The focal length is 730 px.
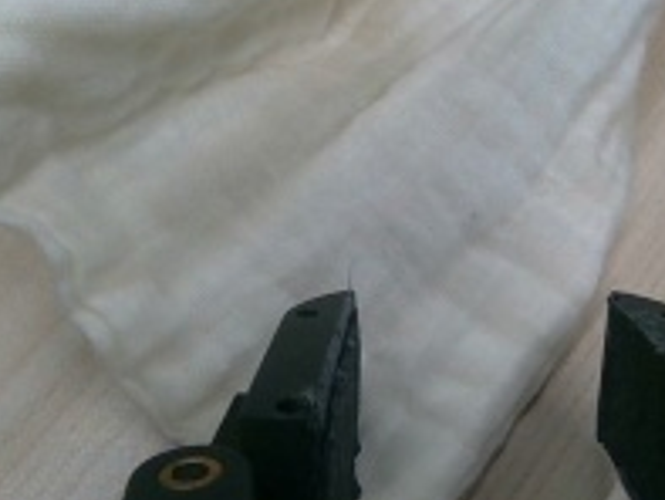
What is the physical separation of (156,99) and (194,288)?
3.8 cm

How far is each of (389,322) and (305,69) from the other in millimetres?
51

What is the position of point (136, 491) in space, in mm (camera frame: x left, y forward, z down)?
(16, 63, 21)

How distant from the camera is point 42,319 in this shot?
0.396 feet

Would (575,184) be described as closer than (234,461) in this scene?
No

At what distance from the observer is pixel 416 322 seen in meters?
0.113

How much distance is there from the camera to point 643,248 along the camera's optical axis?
0.395 ft

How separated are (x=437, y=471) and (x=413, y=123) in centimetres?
5.8

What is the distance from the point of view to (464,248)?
11.9 centimetres

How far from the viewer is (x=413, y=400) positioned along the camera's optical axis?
111mm

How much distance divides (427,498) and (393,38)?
0.082 meters

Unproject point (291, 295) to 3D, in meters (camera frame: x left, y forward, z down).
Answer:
(0.005, 0.102, 0.006)

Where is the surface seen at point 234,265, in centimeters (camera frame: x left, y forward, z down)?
(1.3, 10.4, 0.2)

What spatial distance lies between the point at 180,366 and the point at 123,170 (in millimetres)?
38

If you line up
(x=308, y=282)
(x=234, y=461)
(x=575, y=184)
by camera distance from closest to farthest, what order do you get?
(x=234, y=461)
(x=308, y=282)
(x=575, y=184)

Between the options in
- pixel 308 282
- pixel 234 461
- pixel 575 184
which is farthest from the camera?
pixel 575 184

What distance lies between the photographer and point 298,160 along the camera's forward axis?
0.113m

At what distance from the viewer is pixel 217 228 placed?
106 mm

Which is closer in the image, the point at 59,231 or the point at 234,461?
the point at 234,461

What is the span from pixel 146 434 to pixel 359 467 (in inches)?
1.22

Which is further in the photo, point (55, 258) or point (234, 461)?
point (55, 258)

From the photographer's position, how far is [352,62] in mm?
134

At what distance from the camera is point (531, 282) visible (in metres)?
0.116
